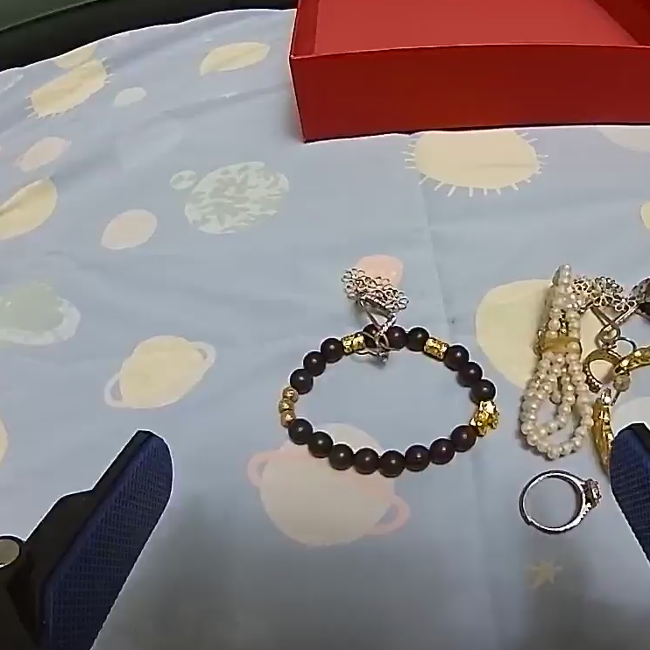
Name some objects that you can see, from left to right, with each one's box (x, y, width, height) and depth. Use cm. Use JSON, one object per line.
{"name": "silver ring", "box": [519, 469, 83, 65], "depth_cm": 15.3}
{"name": "pearl bracelet", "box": [519, 265, 72, 194], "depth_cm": 17.3}

